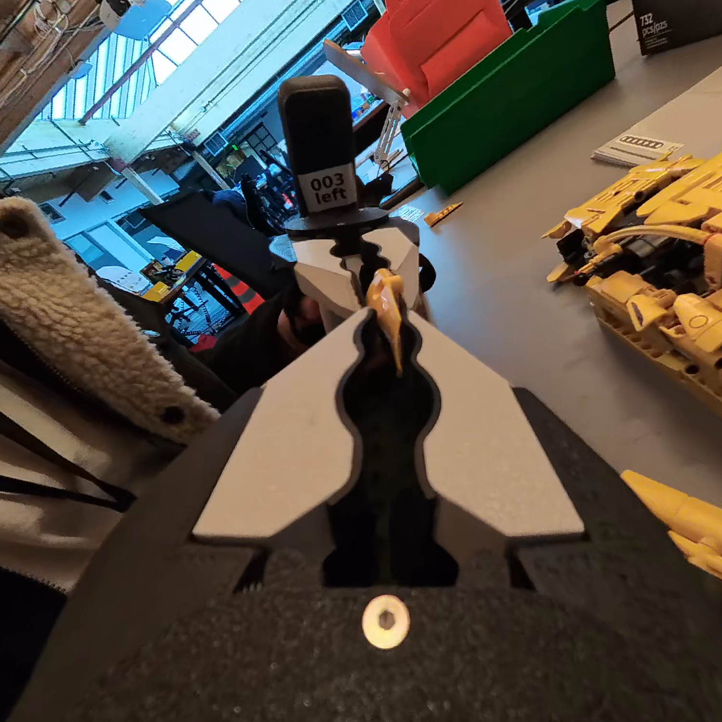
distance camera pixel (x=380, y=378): The camera's distance to pixel (x=380, y=378) comes out to 0.302 m.
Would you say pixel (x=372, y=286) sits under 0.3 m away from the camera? Yes.
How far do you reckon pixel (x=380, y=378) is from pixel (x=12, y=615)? Between pixel (x=380, y=378) and pixel (x=12, y=615), the distance is 0.230 m.
